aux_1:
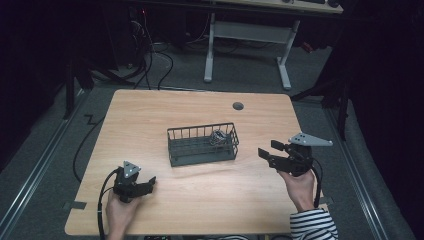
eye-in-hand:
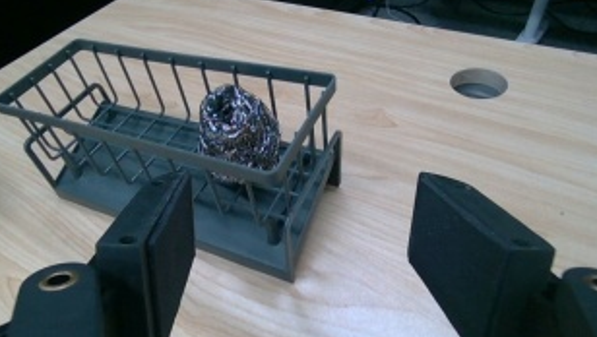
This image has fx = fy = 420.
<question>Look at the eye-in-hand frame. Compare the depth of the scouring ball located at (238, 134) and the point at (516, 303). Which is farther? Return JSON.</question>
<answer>{"estimate": "scouring ball located at (238, 134)"}</answer>
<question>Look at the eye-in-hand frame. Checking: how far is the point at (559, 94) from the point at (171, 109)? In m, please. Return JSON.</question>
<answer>{"estimate_m": 0.364}</answer>
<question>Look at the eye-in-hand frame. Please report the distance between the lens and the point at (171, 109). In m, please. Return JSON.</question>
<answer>{"estimate_m": 0.433}</answer>
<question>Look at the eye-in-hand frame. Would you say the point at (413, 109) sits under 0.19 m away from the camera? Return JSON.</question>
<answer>{"estimate": false}</answer>
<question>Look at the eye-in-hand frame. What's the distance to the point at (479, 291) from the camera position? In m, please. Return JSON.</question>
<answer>{"estimate_m": 0.078}</answer>
